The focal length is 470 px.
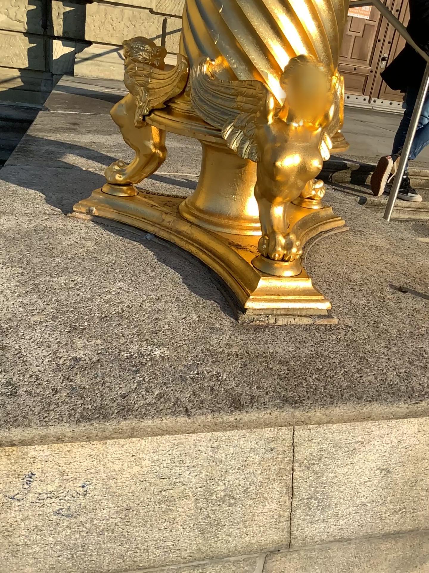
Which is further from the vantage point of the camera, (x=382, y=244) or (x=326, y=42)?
(x=382, y=244)

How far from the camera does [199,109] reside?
1059 mm

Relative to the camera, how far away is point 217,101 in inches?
40.7

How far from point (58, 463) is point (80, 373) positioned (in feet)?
0.72

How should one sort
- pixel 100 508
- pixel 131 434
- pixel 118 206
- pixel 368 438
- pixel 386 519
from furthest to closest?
pixel 118 206 > pixel 386 519 > pixel 368 438 > pixel 100 508 > pixel 131 434

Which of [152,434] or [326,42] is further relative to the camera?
[326,42]

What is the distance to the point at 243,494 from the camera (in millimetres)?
1007

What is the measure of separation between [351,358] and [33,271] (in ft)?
2.29

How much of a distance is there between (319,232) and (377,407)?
0.85 metres

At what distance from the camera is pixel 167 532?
1.00 m

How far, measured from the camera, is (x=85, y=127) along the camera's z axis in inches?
106

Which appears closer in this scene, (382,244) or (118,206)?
(118,206)

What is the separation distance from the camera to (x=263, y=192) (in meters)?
1.02

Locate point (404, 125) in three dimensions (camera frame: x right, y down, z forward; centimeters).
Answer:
(114, -92, 283)

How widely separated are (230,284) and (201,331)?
0.18 meters

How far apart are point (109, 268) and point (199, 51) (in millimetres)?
535

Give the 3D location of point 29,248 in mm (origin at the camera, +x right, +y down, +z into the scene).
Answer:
(-453, -78, 1163)

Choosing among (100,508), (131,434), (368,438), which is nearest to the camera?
(131,434)

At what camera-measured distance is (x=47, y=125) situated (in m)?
2.62

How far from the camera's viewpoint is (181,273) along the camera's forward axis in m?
1.13

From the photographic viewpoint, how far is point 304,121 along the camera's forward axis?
0.95 meters

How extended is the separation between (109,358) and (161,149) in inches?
30.2

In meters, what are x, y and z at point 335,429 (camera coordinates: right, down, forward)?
(0.25, 0.31, 0.99)
